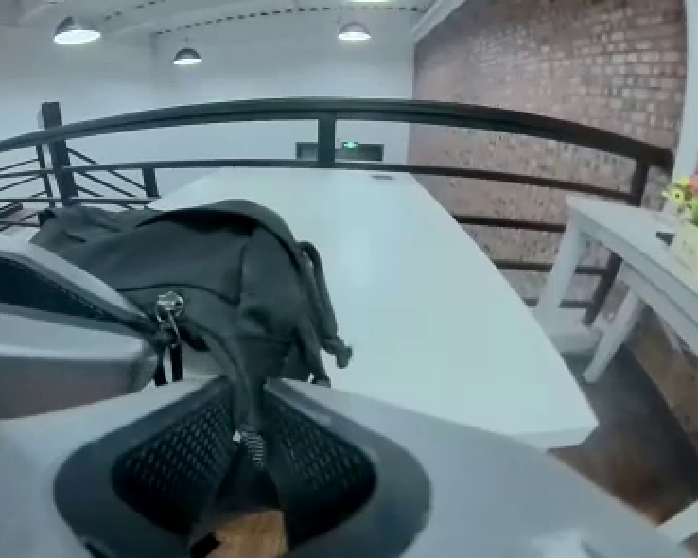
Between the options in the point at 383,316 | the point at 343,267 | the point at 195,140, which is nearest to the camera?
the point at 383,316

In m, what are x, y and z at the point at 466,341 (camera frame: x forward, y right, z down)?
(0.261, 0.103, 0.055)

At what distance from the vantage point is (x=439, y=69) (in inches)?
153.23

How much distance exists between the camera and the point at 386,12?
4.335 meters

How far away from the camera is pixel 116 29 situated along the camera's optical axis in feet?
8.510

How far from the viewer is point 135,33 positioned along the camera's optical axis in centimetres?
326.9

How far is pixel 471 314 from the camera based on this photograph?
0.966 feet

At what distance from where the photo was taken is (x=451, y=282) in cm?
34.3

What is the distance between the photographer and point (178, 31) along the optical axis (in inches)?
152.84

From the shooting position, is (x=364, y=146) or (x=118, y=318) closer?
(x=118, y=318)

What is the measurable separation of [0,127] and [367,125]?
652.5 centimetres

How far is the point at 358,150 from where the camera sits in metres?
6.013

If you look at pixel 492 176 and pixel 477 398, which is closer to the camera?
pixel 477 398

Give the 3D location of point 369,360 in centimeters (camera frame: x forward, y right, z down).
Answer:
(22.9, 1.7, 6.3)

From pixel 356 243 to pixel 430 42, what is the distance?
18.201 feet

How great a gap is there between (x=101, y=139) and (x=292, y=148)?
12.771 ft

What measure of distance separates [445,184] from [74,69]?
19.881 feet
